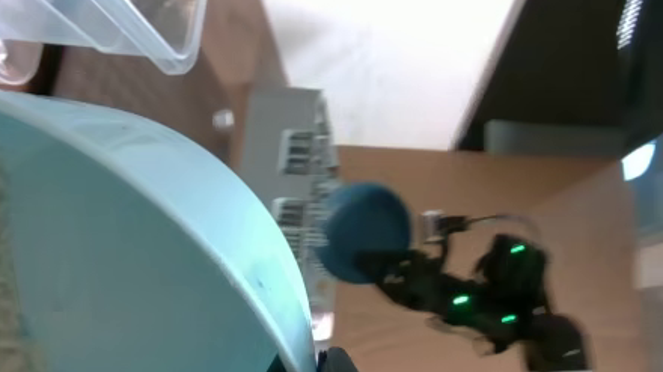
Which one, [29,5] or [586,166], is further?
[586,166]

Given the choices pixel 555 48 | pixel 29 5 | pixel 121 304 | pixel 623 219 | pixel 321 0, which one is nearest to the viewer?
pixel 121 304

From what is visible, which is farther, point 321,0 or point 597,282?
point 597,282

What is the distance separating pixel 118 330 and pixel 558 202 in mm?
1225

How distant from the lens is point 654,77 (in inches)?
62.63

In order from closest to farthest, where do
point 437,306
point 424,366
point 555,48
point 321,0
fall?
1. point 437,306
2. point 321,0
3. point 555,48
4. point 424,366

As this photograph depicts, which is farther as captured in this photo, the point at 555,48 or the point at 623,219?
the point at 623,219

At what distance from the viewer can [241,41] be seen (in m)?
0.64

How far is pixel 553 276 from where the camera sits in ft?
3.83

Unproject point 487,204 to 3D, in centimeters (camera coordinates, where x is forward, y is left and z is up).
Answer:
(120.0, -37.4, -4.4)

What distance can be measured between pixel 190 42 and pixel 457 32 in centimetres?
63.8

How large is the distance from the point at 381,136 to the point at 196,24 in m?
0.98

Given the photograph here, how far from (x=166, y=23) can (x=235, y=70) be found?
0.41m

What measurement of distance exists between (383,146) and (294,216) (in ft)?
2.13

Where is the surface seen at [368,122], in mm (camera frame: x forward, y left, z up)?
(1111, -81, 142)

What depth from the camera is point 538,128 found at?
1281 millimetres

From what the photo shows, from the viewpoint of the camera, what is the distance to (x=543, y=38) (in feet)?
3.06

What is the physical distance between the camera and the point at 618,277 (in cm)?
116.1

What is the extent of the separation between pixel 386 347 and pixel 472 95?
58.7 centimetres

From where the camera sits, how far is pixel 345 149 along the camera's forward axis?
4.091ft

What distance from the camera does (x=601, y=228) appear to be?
1.19 metres

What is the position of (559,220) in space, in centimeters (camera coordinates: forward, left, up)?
(119.4, -54.4, -8.4)

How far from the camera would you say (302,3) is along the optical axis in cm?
72.3
